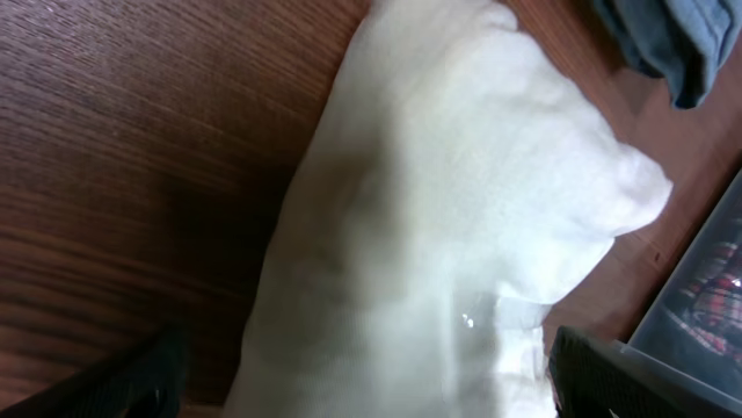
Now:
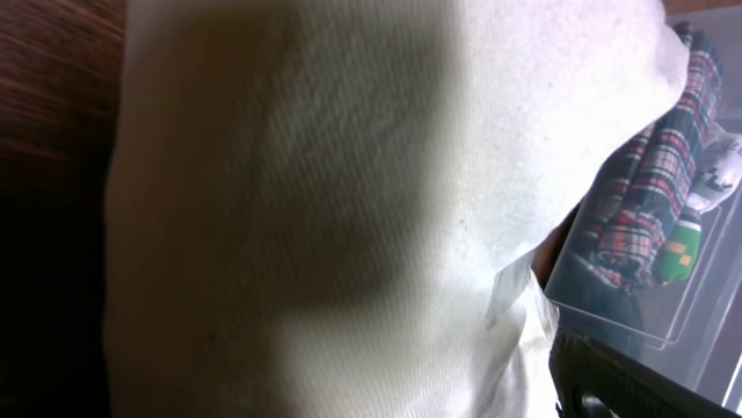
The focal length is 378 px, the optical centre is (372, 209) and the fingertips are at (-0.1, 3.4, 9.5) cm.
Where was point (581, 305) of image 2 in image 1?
[669, 360]
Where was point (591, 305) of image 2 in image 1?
[680, 361]
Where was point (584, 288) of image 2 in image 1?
[673, 343]
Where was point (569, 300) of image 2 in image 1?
[655, 352]
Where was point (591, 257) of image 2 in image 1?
[685, 315]
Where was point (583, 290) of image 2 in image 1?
[672, 345]
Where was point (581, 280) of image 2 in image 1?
[670, 335]
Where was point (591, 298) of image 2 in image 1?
[680, 354]
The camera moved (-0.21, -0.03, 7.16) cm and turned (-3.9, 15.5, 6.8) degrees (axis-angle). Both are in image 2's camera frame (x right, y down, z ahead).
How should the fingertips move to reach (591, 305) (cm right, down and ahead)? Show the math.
Match in image 1: (680, 361)
Lens distortion: small
Corrected for the turn = (680, 361) rotated by (3.9, -15.5, -6.8) degrees = (545, 286)
Disparity in x = 545 - 591 = -46 px
Pixels from centre = 545 - 372 = 173 px
Depth = (focal length * move right - pixels from centre * move ahead) / disparity = (378 * (-0.21) - 173 * 7.16) / (-46) = (-79.38 - 1238.68) / (-46) = -1318.06 / (-46) = 28.7 cm
Right of the camera ~ 16.9 cm
Down from the camera ~ 7.4 cm
From the fingertips = (right, down, depth) - fingertips = (16.9, 7.4, 28.7) - (-0.1, 3.4, 9.5) = (17.0, 4.0, 19.2) cm
Is that point where the fingertips would close? no
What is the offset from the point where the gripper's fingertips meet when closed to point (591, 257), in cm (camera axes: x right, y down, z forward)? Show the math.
Match in image 1: (685, 315)
Lens distortion: small
Corrected for the turn = (685, 315) rotated by (3.9, -15.5, -6.8) degrees = (546, 247)
Disparity in x = 546 - 591 = -45 px
Pixels from centre = 546 - 372 = 174 px
Depth = (focal length * move right - pixels from centre * move ahead) / disparity = (378 * (-0.21) - 174 * 7.16) / (-45) = (-79.38 - 1245.84) / (-45) = -1325.22 / (-45) = 29.4 cm
Right of the camera ~ 17.3 cm
Down from the camera ~ 3.7 cm
From the fingertips = (right, down, depth) - fingertips = (17.3, 3.7, 29.4) - (-0.1, 3.4, 9.5) = (17.4, 0.3, 19.9) cm
Is that point where the fingertips would close? no
